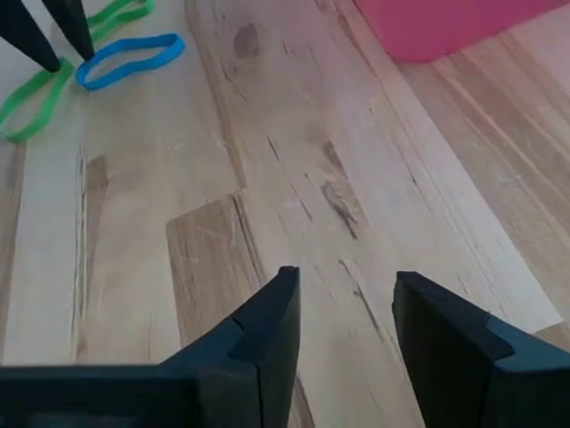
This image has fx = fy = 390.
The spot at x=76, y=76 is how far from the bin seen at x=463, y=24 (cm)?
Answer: 24.6 centimetres
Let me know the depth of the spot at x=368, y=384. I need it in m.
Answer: Depth: 0.126 metres.
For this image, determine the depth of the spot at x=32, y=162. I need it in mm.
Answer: The camera is 247 millimetres from the spot at x=32, y=162.
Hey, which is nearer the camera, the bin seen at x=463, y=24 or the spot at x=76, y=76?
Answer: Should be the bin seen at x=463, y=24.
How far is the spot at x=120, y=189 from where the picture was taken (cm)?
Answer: It's about 21.0 centimetres away.
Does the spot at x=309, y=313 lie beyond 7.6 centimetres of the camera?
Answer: yes
